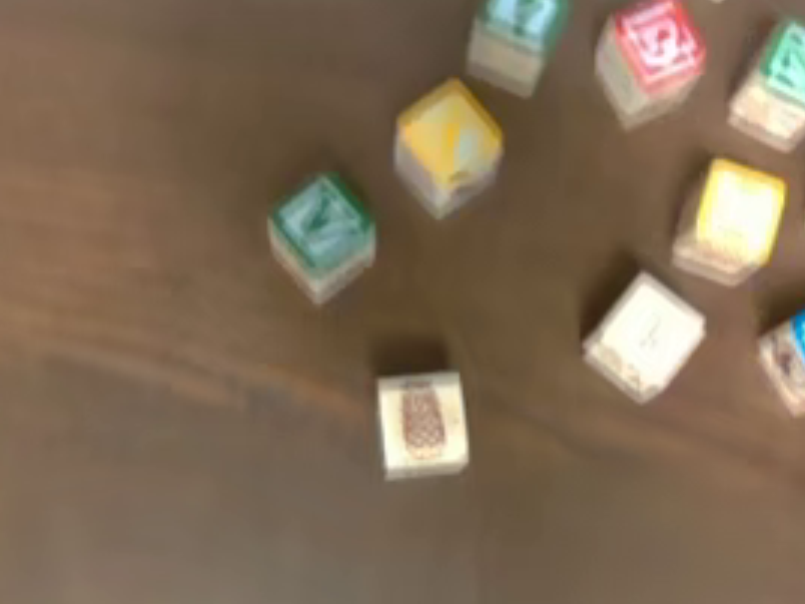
(1) Give me the width of the yellow block at pixel (446, 127), please. (Unit: millimetres) A rough figure will do. Spell it out.
Solution: thirty-two millimetres
(2) What width must the gripper clear to close on the yellow-topped cube at pixel (728, 238), in millimetres? A rough figure will do. Spell it out.
Solution: thirty-one millimetres
(3) How long is the yellow-topped cube at pixel (728, 238), in millimetres? A rough figure will do. Spell it out.
Solution: forty-three millimetres
(4) What's the depth to the yellow-topped cube at pixel (728, 238), in millimetres? A rough figure will do. Spell it out.
Solution: three hundred seventy millimetres
